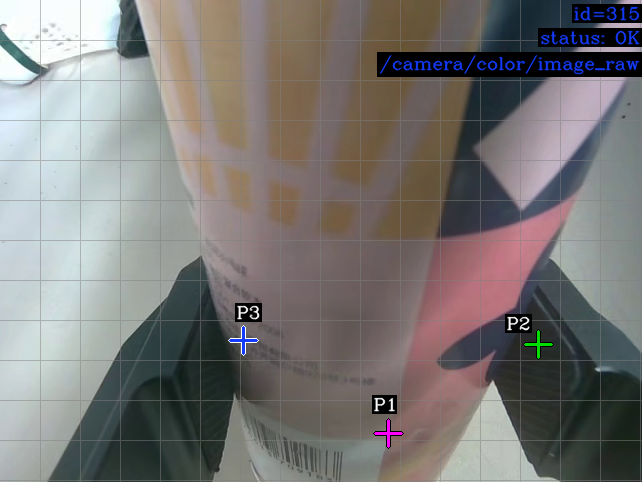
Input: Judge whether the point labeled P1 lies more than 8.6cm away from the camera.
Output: no
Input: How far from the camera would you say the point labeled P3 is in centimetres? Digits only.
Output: 6.1
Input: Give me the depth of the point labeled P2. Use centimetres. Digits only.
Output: 6.3
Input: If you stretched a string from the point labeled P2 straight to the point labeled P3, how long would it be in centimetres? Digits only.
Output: 4.7
